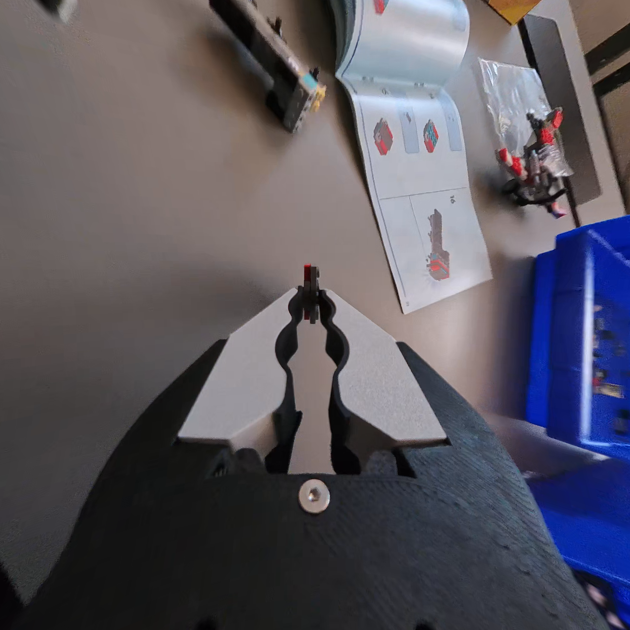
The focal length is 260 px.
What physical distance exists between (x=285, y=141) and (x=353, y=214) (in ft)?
0.23

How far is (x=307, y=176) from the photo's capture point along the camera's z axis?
0.623ft

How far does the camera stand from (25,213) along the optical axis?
0.12m

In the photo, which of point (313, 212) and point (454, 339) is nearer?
point (313, 212)

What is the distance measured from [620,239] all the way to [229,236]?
0.37 meters

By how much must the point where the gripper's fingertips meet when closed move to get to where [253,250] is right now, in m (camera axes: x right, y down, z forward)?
(-0.038, -0.027, 0.016)

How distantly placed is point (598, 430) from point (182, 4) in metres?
0.58

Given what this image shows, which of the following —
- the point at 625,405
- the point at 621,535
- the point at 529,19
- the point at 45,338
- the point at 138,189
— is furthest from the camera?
the point at 625,405

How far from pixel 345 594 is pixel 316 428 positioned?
14.2 centimetres

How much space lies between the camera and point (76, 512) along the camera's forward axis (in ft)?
0.41

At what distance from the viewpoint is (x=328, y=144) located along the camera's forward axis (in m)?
0.20

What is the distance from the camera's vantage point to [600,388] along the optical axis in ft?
1.11

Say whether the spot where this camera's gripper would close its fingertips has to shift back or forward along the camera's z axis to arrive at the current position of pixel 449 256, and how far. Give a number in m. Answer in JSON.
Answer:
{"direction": "forward", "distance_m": 0.092}

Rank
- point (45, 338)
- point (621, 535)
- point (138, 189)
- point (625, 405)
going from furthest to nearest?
point (625, 405), point (621, 535), point (138, 189), point (45, 338)

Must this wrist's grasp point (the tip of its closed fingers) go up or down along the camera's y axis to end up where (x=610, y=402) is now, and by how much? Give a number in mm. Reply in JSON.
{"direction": "down", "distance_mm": 133}

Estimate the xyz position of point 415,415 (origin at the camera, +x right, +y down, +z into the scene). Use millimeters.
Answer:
(27, 27, 71)

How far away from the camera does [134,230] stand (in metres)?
0.14

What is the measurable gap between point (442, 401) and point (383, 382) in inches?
0.66

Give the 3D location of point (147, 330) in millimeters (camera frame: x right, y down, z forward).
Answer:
(-90, 9, 141)

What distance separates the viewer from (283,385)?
7.8cm

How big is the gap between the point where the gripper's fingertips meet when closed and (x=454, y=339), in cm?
16.0

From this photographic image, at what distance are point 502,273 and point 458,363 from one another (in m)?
0.12

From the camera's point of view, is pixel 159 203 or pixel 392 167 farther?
pixel 392 167

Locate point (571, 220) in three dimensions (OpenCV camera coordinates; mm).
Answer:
(339, -125, 350)

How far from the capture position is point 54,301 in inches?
4.97

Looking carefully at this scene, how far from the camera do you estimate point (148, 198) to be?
0.480 ft

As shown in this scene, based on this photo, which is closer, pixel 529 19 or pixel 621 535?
pixel 621 535
